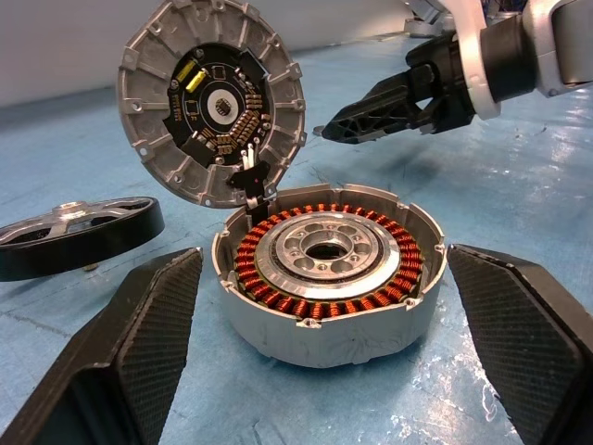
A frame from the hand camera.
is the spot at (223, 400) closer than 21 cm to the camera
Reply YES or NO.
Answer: YES
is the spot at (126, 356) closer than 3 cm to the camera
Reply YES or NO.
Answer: NO
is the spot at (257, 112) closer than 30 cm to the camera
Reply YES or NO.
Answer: YES
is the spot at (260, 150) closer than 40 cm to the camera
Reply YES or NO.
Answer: YES
